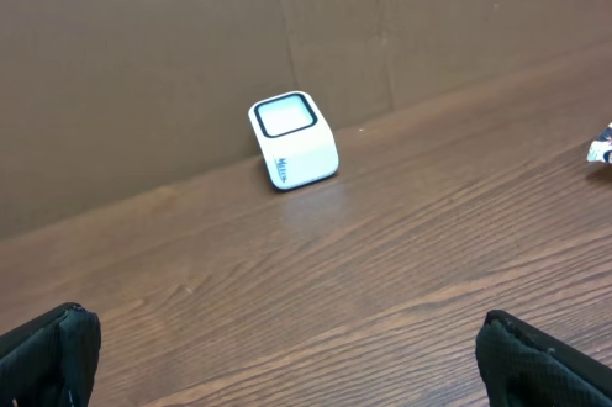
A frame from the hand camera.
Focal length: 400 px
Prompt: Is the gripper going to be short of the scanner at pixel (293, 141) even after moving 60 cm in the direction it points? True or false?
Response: false

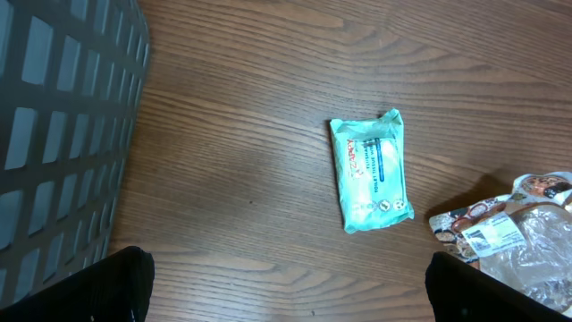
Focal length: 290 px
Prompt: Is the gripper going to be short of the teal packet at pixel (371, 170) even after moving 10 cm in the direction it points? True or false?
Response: true

